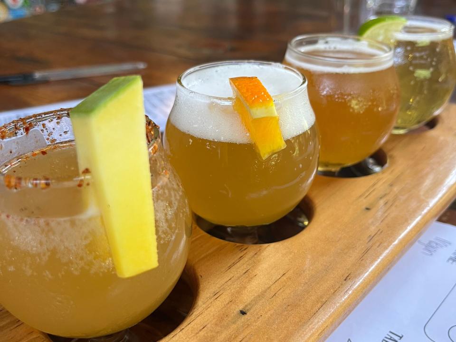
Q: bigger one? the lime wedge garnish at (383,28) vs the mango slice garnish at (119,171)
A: The mango slice garnish
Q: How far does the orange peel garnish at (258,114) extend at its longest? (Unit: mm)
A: 40 mm
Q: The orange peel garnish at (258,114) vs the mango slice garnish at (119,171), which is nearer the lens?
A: The mango slice garnish
